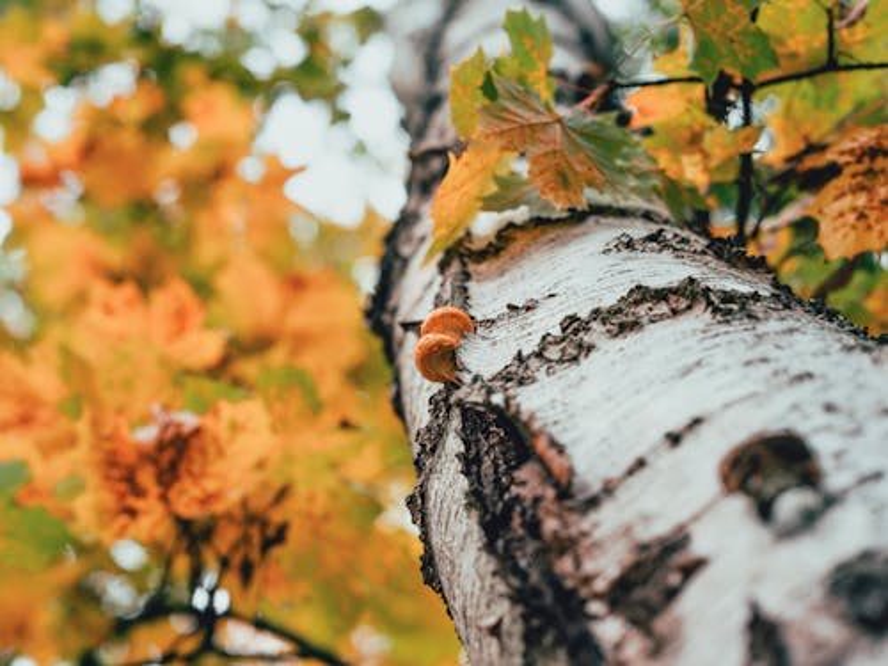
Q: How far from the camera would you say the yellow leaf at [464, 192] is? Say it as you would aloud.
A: forty-nine centimetres
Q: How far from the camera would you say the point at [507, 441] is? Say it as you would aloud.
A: thirty-six centimetres
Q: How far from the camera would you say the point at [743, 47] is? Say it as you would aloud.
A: forty-nine centimetres
